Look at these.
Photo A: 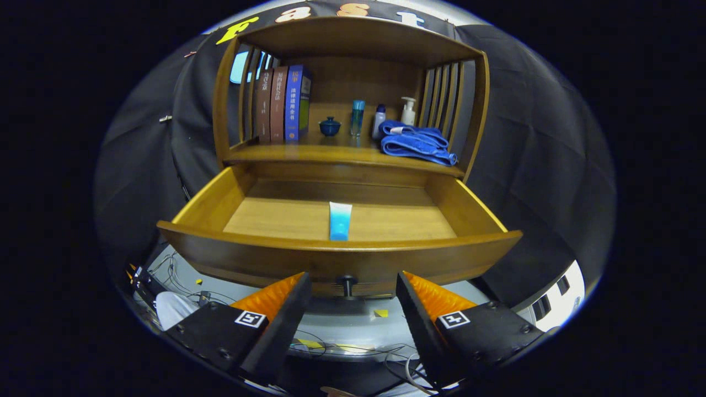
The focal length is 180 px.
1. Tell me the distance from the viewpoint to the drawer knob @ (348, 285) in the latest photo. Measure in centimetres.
Approximately 18.8 cm.
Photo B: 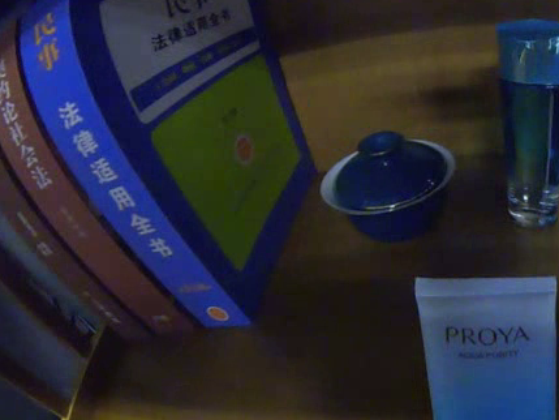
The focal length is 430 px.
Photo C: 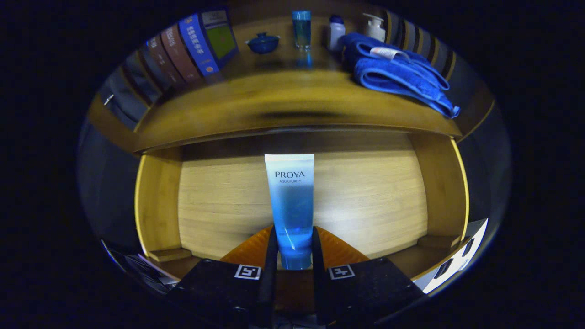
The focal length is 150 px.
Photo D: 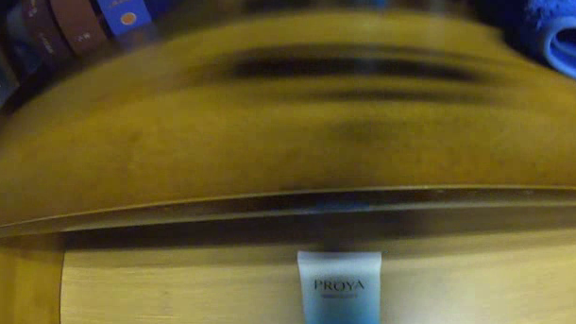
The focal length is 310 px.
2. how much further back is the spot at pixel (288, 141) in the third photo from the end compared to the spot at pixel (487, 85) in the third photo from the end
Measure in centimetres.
Approximately 6.6 cm.
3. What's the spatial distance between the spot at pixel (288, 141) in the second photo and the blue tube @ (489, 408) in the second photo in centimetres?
Approximately 27.2 cm.
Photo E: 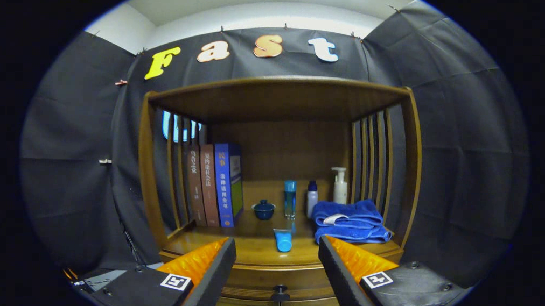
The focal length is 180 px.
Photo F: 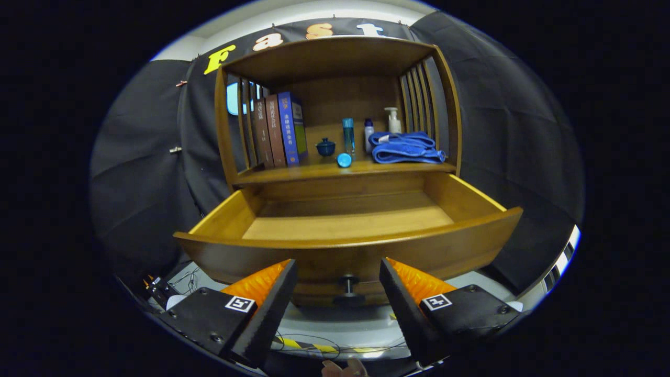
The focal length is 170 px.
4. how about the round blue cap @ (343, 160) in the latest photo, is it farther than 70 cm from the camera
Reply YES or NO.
NO.
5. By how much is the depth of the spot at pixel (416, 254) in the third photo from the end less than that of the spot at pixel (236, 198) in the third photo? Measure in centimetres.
6.8 cm.
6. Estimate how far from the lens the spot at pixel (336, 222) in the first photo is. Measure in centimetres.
Approximately 34.9 cm.
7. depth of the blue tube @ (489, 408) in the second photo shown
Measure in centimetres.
Approximately 8.1 cm.
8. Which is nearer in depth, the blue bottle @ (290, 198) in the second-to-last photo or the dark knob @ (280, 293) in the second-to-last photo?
The dark knob.
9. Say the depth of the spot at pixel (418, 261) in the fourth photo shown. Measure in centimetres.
Approximately 16.5 cm.
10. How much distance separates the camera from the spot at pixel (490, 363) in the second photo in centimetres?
Approximately 8.1 cm.
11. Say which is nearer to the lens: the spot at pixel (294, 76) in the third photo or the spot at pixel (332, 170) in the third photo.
The spot at pixel (294, 76) in the third photo.
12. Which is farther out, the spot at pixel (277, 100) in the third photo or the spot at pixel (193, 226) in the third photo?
The spot at pixel (193, 226) in the third photo.
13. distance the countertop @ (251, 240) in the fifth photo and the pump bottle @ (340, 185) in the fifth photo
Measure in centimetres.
Approximately 32.1 cm.
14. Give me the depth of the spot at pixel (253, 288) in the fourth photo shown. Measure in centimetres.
Approximately 17.4 cm.
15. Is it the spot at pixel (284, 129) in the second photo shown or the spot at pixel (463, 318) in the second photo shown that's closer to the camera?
The spot at pixel (463, 318) in the second photo shown.
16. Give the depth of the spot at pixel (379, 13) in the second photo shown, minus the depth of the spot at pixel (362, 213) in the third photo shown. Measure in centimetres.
3.6 cm.
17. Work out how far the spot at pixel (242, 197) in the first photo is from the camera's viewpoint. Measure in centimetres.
Approximately 39.1 cm.
